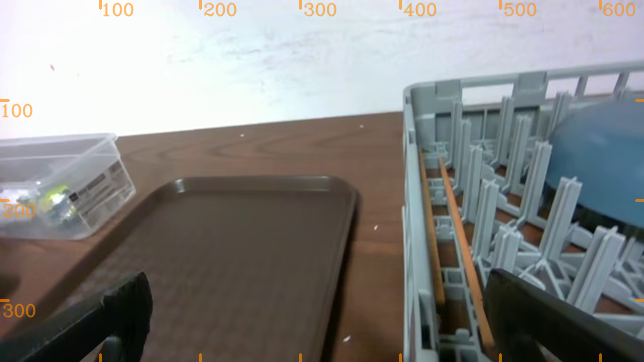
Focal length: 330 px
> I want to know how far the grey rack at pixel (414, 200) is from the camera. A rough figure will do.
22 cm
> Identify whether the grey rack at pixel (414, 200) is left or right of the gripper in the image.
Right
